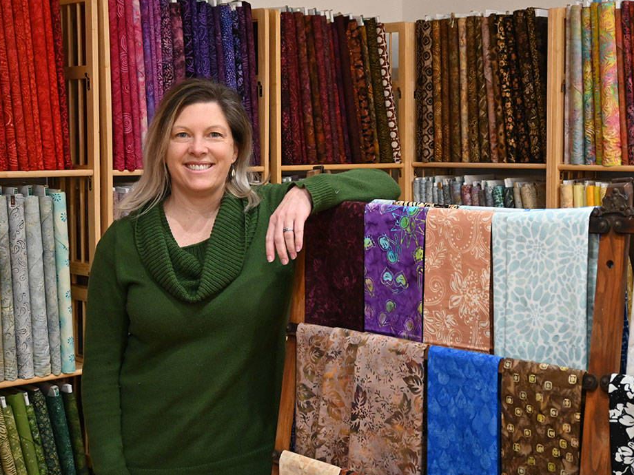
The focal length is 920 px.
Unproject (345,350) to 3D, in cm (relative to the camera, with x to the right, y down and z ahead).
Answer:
(5, 19, 156)

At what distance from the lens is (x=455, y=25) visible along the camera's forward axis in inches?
139

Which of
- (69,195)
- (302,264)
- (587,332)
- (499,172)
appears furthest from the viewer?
(499,172)

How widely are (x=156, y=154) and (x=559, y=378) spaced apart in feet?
3.07

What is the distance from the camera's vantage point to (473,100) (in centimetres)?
351

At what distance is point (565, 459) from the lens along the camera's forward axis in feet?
4.20

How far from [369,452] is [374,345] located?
18 centimetres

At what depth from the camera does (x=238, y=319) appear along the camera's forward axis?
5.67ft

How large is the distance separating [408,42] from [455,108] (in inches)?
13.6

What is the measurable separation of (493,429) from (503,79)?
2.22m

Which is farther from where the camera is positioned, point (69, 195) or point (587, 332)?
point (69, 195)

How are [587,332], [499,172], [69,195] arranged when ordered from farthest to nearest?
1. [499,172]
2. [69,195]
3. [587,332]

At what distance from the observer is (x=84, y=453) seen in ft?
9.55

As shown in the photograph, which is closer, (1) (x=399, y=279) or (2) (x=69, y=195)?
(1) (x=399, y=279)

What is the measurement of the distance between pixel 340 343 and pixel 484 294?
29cm

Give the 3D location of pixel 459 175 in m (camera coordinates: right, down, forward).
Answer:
(0.60, -0.26, 3.85)

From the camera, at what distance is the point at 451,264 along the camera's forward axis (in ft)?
4.69

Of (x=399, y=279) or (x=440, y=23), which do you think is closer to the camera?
(x=399, y=279)

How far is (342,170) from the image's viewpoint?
11.8 ft

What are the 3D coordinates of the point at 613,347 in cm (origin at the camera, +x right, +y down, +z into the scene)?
(40, 15, 124)

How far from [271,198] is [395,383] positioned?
529mm

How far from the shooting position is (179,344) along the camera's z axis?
176 cm

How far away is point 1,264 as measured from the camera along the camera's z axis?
2713mm
